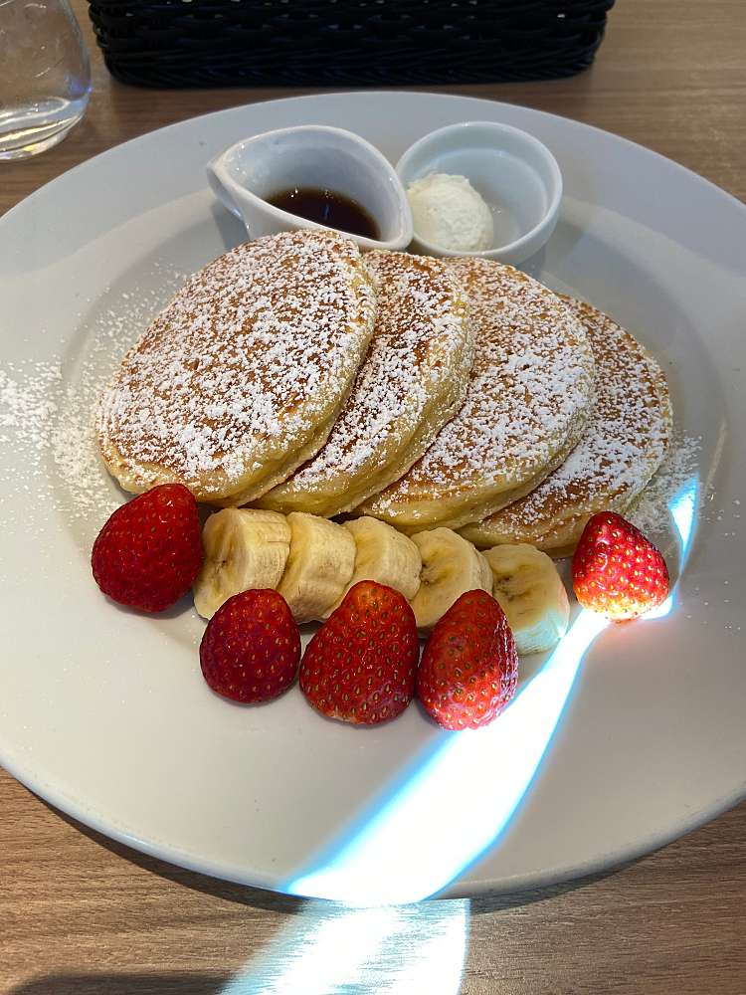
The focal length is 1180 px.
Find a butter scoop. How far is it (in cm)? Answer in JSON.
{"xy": [451, 213], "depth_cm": 42.6}
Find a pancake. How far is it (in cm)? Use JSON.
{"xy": [241, 370], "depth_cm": 35.5}
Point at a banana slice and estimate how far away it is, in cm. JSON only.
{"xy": [529, 595], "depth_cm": 32.9}
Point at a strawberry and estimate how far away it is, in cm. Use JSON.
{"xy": [363, 657], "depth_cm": 30.5}
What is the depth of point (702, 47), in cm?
54.9
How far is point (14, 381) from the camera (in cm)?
38.1
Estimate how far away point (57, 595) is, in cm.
33.4
